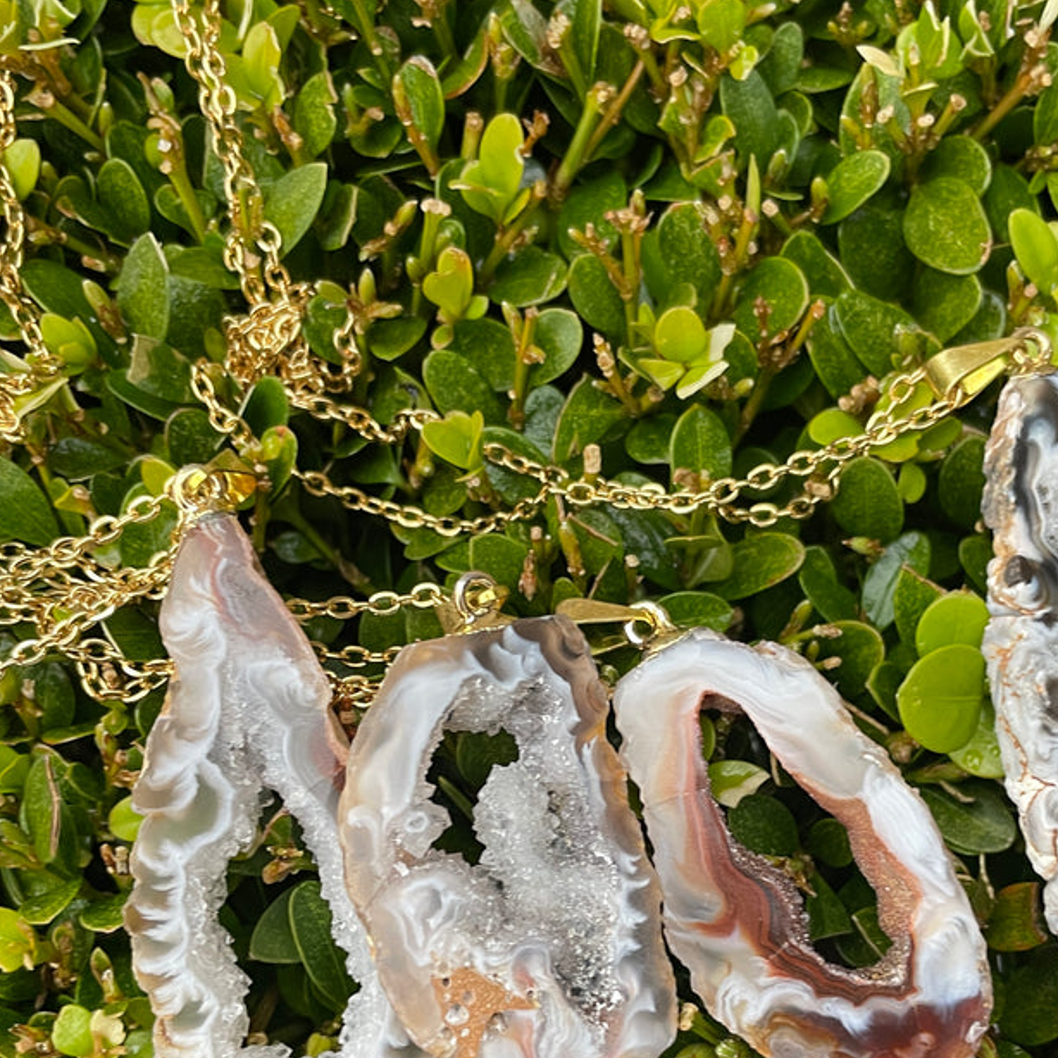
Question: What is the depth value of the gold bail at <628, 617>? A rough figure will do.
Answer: 21cm

